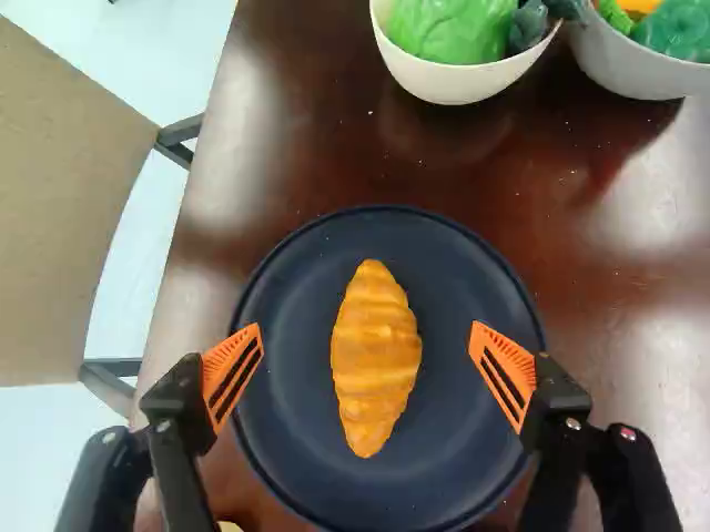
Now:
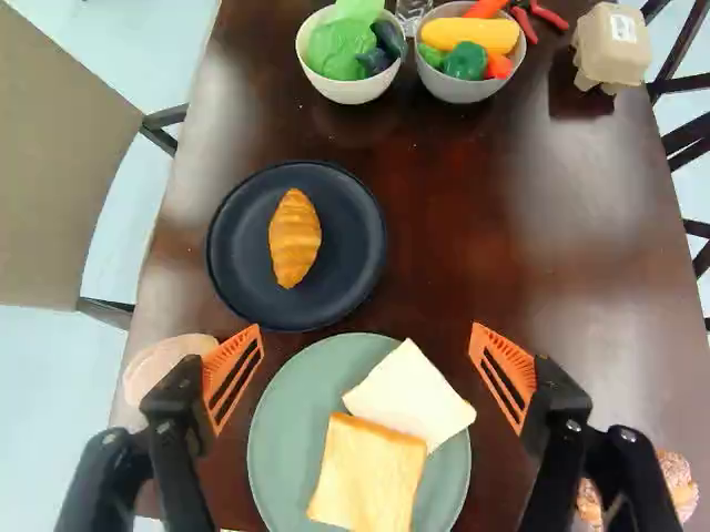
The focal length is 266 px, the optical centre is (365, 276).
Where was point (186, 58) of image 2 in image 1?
[216, 58]
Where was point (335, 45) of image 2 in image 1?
[450, 4]
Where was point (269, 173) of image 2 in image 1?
[323, 228]
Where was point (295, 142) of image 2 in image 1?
[363, 171]
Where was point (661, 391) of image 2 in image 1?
out of view
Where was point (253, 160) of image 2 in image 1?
[297, 202]
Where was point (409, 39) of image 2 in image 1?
out of view
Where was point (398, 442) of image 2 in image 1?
out of view
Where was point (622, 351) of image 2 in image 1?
out of view
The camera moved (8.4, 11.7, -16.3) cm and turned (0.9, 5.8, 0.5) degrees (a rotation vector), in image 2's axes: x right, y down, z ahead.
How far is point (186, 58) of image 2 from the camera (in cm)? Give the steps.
Same point in image 1: (216, 58)
Lens distortion: small
Corrected for the turn = (216, 58) rotated by (-0.9, -5.8, -0.5) degrees = (179, 52)
Parallax in x = 179 - 186 = -7 px, too small to triangulate
Depth by eye ≈ 142.4 cm
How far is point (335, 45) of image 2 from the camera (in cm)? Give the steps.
Same point in image 1: (450, 4)
Lens distortion: too large to triangulate
Depth by eye ≈ 36.2 cm
